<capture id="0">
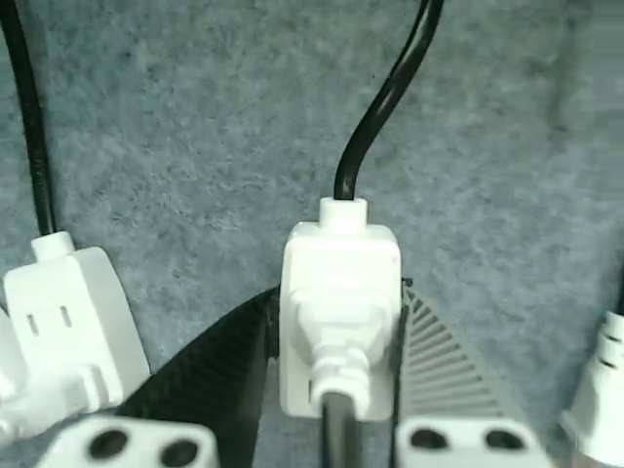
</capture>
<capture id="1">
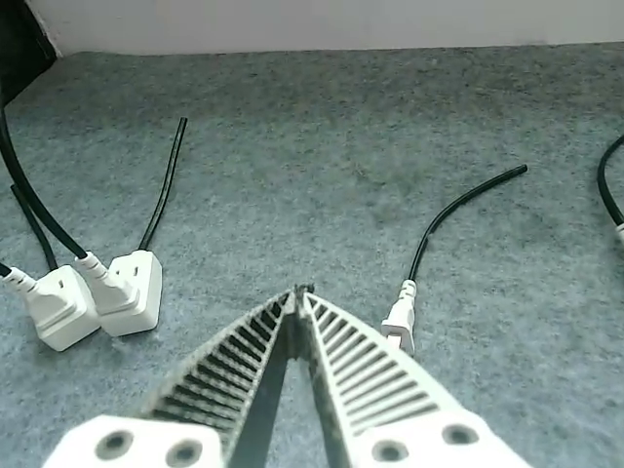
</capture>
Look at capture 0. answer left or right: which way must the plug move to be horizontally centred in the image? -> Right.
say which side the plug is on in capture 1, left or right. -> Left.
